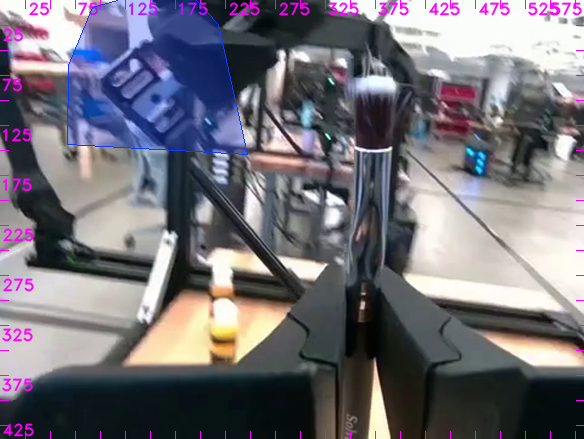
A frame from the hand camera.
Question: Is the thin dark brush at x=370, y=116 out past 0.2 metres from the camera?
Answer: No

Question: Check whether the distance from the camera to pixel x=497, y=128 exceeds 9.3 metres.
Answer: No

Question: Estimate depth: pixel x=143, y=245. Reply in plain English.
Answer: Close to 2.79 metres.

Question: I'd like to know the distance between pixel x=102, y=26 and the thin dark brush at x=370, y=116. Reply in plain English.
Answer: Approximately 5.56 metres.

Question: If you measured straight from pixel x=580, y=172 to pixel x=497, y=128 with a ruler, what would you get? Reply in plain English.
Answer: About 1.33 metres.

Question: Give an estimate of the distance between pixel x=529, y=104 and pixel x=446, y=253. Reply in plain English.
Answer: Approximately 3.29 metres.

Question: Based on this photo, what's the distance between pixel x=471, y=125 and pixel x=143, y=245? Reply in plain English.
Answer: Best guess: 4.60 metres.

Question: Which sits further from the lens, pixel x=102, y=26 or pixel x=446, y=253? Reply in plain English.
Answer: Pixel x=102, y=26 is more distant.

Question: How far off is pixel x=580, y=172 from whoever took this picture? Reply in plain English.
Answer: 5.20 metres from the camera.

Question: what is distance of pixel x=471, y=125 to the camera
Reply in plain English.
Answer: Roughly 5.34 metres from the viewpoint.

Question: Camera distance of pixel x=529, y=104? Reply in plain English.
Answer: Depth: 5.08 metres.

